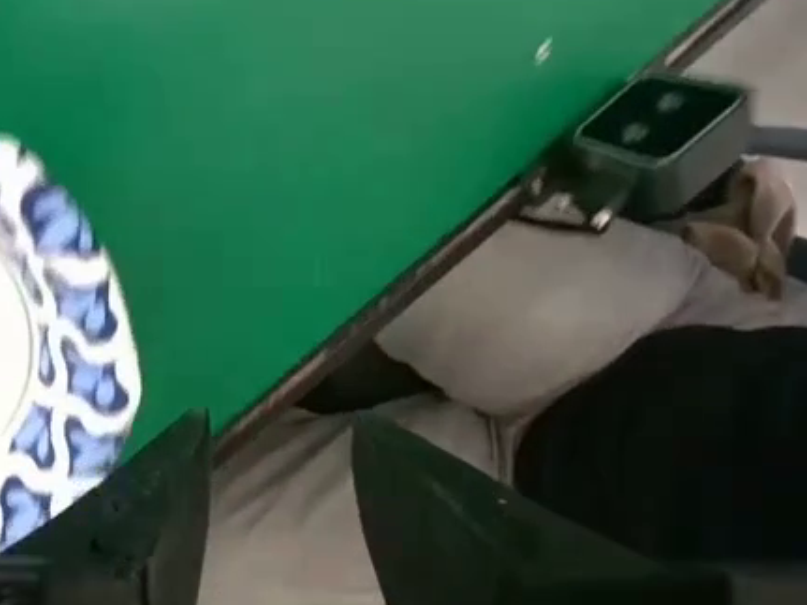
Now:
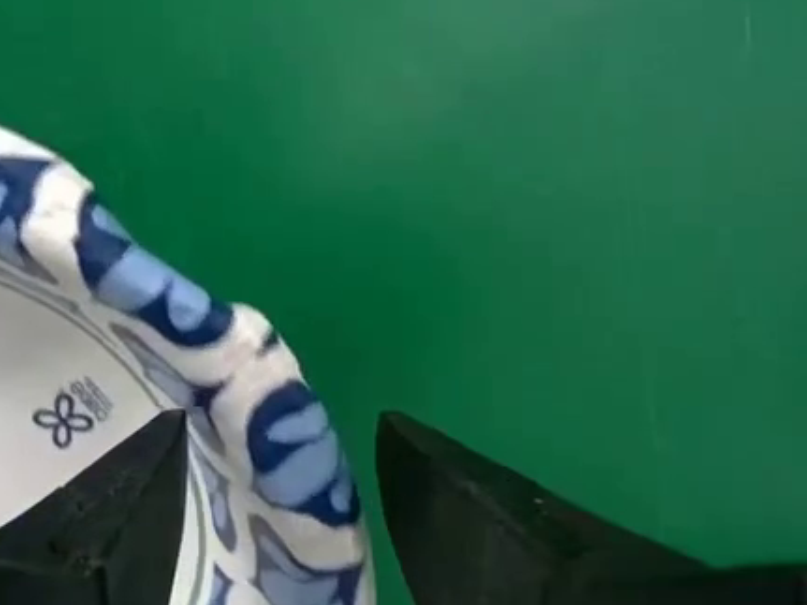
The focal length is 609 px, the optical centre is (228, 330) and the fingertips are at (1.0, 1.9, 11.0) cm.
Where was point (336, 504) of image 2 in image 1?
[82, 246]
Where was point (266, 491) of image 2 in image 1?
[48, 250]
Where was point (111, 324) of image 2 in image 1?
out of view
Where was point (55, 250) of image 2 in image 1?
out of view
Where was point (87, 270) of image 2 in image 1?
out of view
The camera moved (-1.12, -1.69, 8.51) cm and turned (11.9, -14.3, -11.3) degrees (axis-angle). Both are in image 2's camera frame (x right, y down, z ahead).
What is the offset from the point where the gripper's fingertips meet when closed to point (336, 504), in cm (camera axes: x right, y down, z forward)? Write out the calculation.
Same point in image 1: (82, 246)
Lens distortion: small
With the camera's turn undone = (82, 246) rotated by (-11.9, 14.3, 11.3) degrees = (243, 362)
Parallax in y = 362 - 504 = -142 px
Pixels from centre = 362 - 330 = 32 px
Depth = (focal length × move down - pixels from centre × move ahead) / parallax = (609 × (-1.69) - 32 × 8.51) / (-142) = (-1029.21 - 272.32) / (-142) = -1301.53 / (-142) = 9.2 cm
Right of the camera = (x - centre x) × depth / focal length = (336 - 228) × 9.2 / 609 = 1.6 cm
Down from the camera = (y - centre y) × depth / focal length = (504 - 330) × 9.2 / 609 = 2.6 cm
From the fingertips = (right, down, depth) - fingertips = (1.6, 2.6, 9.2) - (1.0, 1.9, 11.0) = (0.6, 0.7, -1.8) cm
If I closed now, would that point be between the fingertips? yes
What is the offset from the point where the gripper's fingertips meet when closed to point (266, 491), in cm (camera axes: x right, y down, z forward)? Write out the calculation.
Same point in image 1: (48, 250)
Lens distortion: small
With the camera's turn undone = (48, 250) rotated by (-11.9, 14.3, 11.3) degrees = (211, 360)
Parallax in y = 360 - 491 = -131 px
Pixels from centre = 360 - 330 = 30 px
Depth = (focal length × move down - pixels from centre × move ahead) / parallax = (609 × (-1.69) - 30 × 8.51) / (-131) = (-1029.21 - 255.3) / (-131) = -1284.51 / (-131) = 9.8 cm
Right of the camera = (x - centre x) × depth / focal length = (266 - 228) × 9.8 / 609 = 0.6 cm
Down from the camera = (y - centre y) × depth / focal length = (491 - 330) × 9.8 / 609 = 2.6 cm
From the fingertips = (right, down, depth) - fingertips = (0.6, 2.6, 9.8) - (1.0, 1.9, 11.0) = (-0.4, 0.7, -1.2) cm
If I closed now, would that point be between the fingertips? yes
